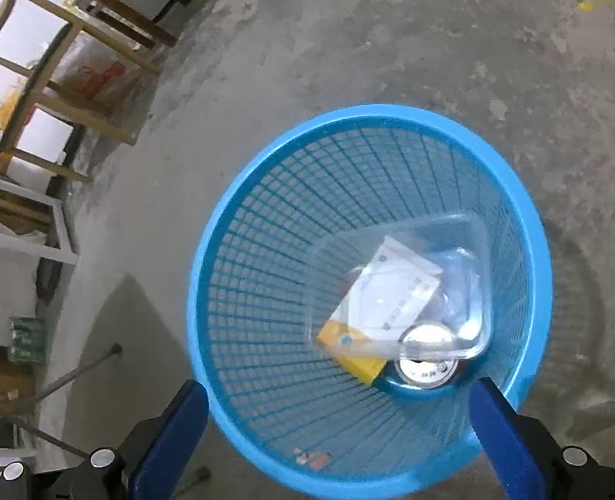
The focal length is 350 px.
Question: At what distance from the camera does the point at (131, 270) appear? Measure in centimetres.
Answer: Depth: 74.8 centimetres.

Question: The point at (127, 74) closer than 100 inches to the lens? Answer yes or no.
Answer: yes

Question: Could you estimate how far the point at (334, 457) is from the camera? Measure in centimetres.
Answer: It's roughly 20.3 centimetres from the lens.

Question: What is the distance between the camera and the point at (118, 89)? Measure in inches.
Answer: That's 45.0 inches.

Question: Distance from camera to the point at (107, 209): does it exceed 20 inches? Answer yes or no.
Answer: yes

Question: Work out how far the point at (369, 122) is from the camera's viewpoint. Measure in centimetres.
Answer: Roughly 23.6 centimetres from the viewpoint.

